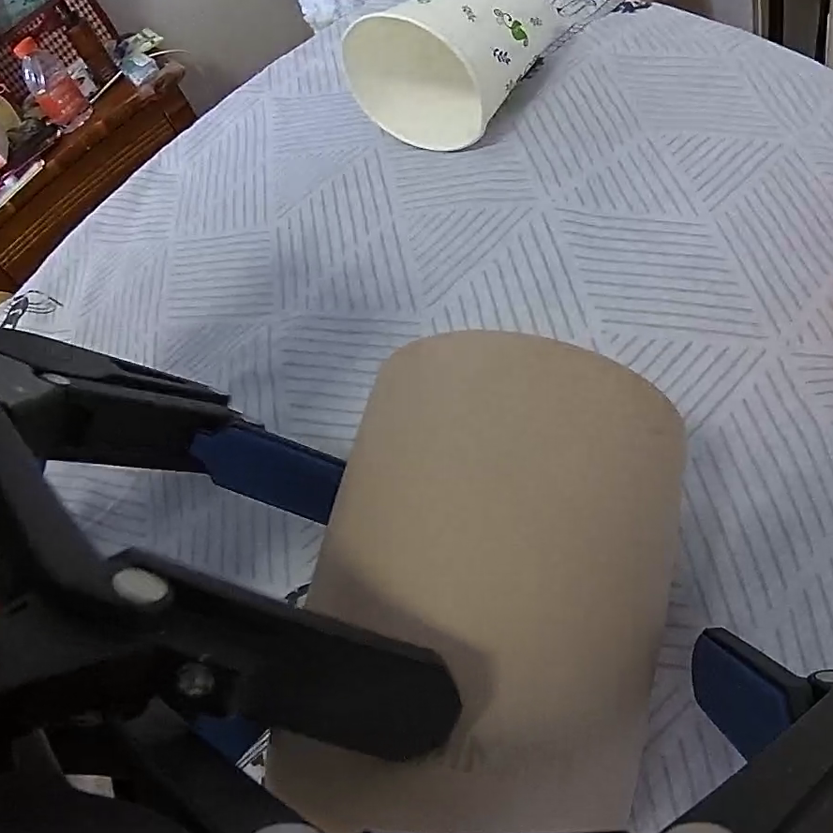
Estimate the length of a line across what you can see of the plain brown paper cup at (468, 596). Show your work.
Real size: about 6.4 cm
Edges: (316, 565), (662, 637)
Apparent size = sqrt((662 - 316)^2 + (637 - 565)^2) = 353 px
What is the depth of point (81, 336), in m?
0.287
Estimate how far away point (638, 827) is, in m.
0.155
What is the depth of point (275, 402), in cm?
23.7
